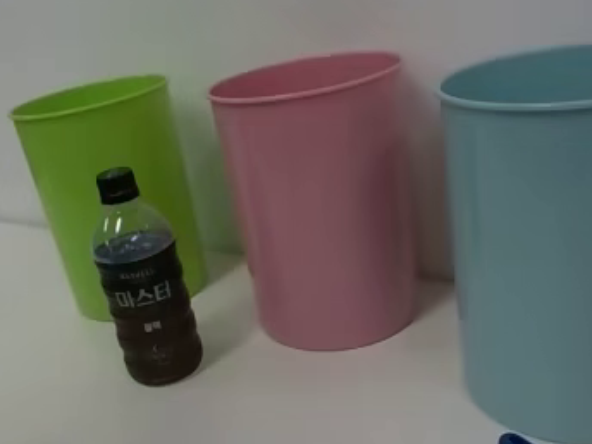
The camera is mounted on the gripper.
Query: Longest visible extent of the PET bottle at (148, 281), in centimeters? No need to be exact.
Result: Roughly 19 cm at its longest.
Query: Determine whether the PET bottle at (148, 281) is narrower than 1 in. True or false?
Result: False.
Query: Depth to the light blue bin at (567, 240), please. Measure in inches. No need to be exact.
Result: It's 14 in away.
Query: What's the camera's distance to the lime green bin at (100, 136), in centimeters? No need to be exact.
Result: The depth is 62 cm.
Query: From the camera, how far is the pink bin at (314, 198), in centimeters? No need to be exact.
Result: Its depth is about 52 cm.
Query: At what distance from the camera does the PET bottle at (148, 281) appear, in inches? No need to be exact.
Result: Depth: 21 in.
